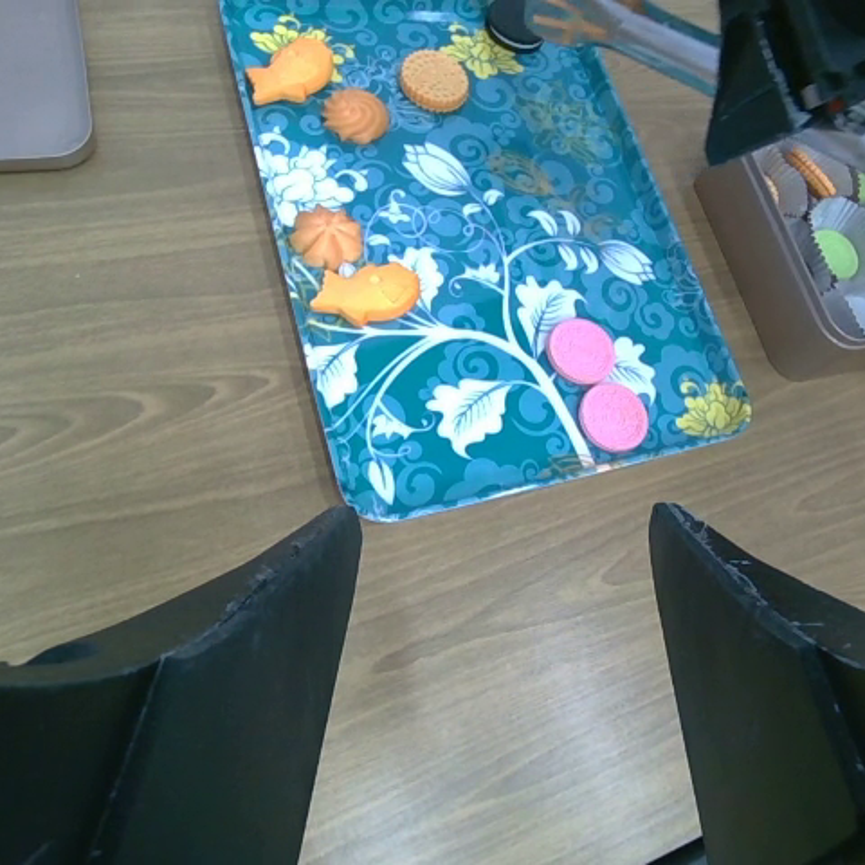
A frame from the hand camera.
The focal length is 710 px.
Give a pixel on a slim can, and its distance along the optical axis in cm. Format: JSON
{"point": null, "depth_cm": null}
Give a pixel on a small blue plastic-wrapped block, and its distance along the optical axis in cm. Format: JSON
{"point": null, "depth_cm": null}
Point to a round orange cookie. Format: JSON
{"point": [435, 81]}
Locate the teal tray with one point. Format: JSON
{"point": [471, 453]}
